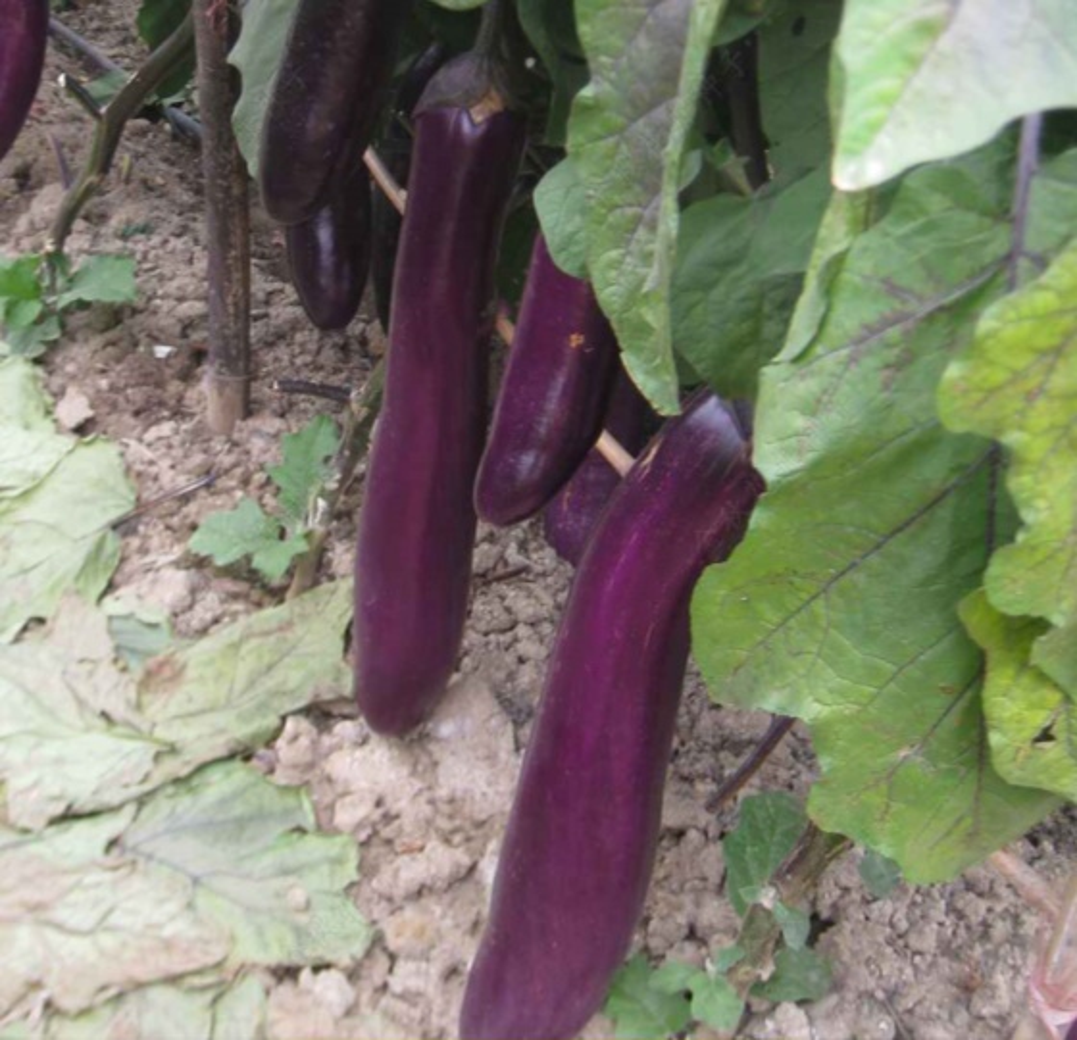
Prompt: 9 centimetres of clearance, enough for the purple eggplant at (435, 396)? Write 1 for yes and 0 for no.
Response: 1

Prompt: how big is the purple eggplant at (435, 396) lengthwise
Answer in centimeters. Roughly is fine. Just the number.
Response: 30

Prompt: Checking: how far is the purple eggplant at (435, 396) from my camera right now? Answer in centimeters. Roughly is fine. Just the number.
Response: 91

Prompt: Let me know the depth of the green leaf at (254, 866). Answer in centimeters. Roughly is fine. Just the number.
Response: 95

